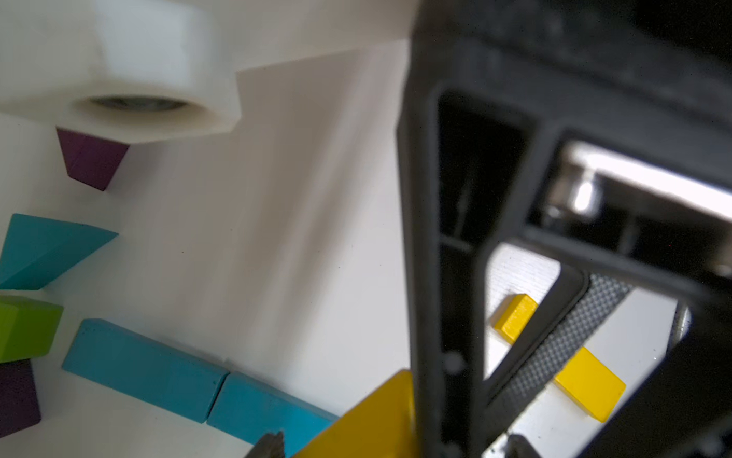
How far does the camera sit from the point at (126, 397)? roughly 0.227m
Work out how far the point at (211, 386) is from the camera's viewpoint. roughly 0.215m
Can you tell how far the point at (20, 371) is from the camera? roughly 0.222m
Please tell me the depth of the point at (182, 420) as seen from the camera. roughly 0.224m
